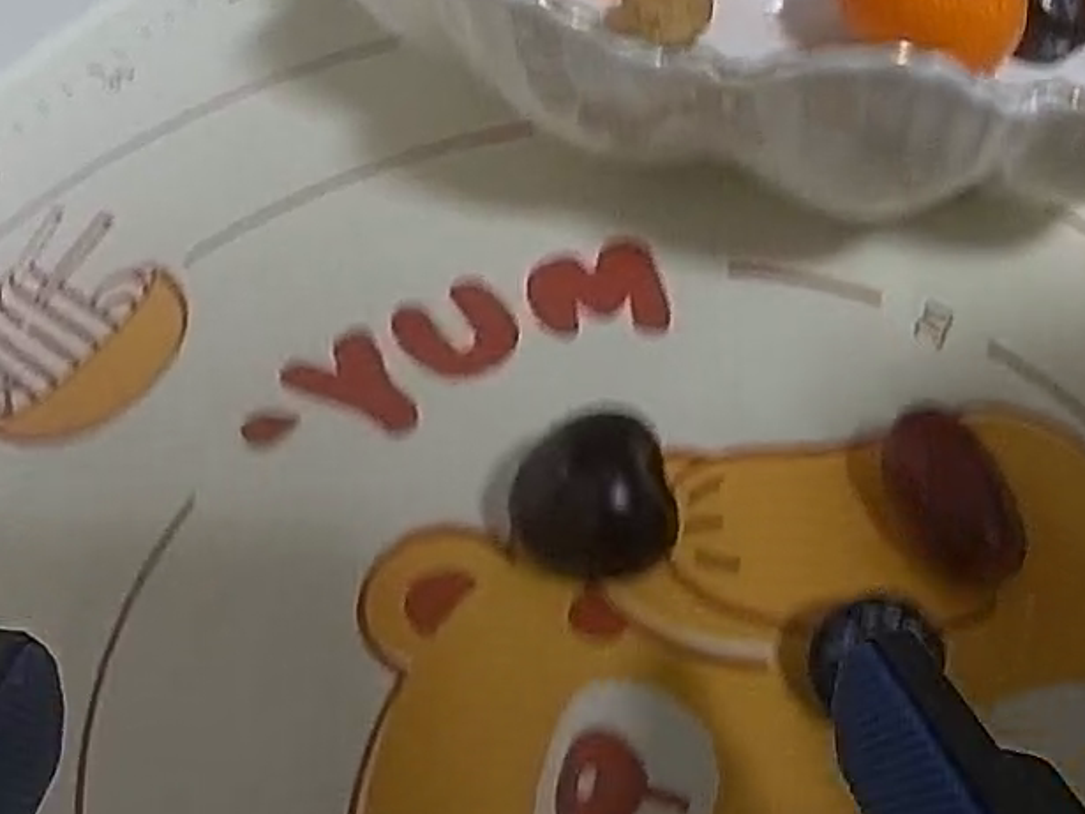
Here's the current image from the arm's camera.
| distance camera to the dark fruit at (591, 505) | 16 centimetres. |
